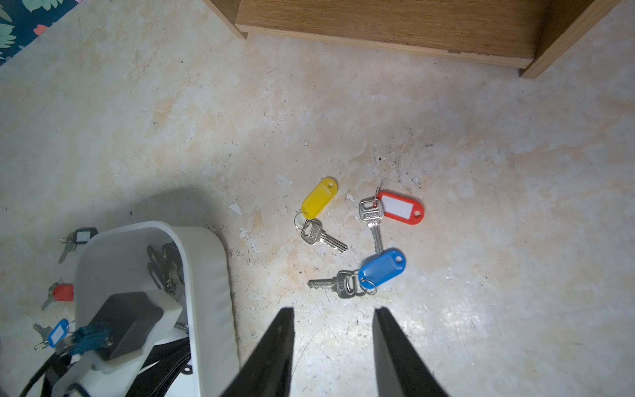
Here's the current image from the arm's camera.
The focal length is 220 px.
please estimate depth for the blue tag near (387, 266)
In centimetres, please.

21.4 centimetres.

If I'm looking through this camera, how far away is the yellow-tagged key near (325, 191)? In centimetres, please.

23.6 centimetres.

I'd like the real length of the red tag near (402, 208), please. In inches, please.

1.6 inches.

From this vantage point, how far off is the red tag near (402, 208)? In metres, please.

0.214 metres.

